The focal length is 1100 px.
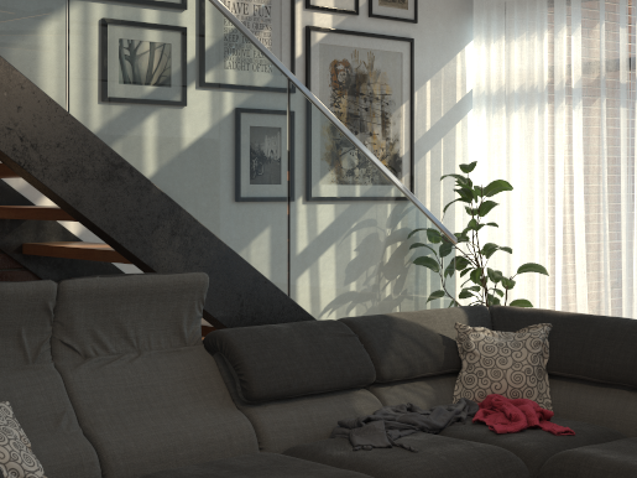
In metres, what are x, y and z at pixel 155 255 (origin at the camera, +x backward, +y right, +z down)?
(-4.09, -0.61, 0.06)

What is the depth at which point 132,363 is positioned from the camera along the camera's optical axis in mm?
3844

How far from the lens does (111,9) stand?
397 cm

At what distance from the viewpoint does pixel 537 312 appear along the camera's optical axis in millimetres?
4915

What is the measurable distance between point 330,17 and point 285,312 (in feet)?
7.75

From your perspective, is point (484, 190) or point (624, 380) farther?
point (484, 190)

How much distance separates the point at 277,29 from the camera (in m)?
6.00

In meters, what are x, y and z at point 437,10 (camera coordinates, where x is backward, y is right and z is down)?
(-6.89, 0.74, -1.43)

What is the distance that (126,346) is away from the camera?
12.8 feet

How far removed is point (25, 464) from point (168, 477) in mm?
457

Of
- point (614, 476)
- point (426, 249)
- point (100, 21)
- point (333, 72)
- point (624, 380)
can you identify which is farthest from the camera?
point (333, 72)

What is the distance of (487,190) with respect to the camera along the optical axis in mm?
6622

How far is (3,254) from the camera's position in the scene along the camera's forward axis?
496 centimetres

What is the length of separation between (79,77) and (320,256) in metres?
1.37

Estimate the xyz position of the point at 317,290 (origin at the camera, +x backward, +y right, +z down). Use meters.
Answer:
(-4.71, -0.01, 0.22)

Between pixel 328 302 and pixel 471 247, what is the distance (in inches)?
103

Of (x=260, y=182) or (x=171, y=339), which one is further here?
(x=260, y=182)

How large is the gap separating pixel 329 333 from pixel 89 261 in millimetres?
1482

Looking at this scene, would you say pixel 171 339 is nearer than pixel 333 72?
Yes

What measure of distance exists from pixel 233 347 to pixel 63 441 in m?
0.80

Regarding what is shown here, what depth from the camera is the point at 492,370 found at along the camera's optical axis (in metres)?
4.57

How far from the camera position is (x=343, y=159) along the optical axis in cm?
479

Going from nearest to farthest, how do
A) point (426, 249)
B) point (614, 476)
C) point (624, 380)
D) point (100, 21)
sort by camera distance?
1. point (614, 476)
2. point (100, 21)
3. point (624, 380)
4. point (426, 249)
